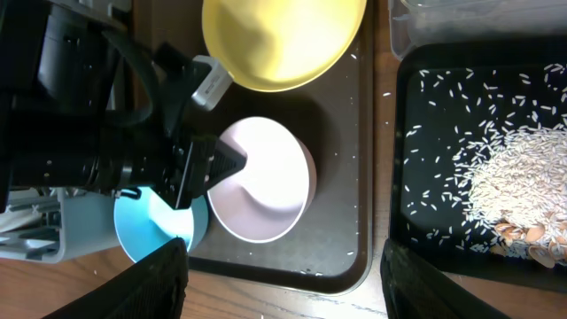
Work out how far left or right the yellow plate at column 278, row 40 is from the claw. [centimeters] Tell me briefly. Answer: It comes to 0.4 cm to the left.
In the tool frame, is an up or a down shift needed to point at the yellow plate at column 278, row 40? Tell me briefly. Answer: It's up in the gripper's frame.
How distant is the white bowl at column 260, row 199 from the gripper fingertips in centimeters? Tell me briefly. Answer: roughly 22.9 cm
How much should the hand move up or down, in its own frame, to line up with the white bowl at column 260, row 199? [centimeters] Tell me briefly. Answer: The gripper should go 10.5 cm down.
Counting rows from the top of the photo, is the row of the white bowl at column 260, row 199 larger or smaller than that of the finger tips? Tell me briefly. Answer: The row number is smaller for the white bowl at column 260, row 199.
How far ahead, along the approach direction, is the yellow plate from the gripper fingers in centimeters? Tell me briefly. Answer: About 27.2 cm, forward only.
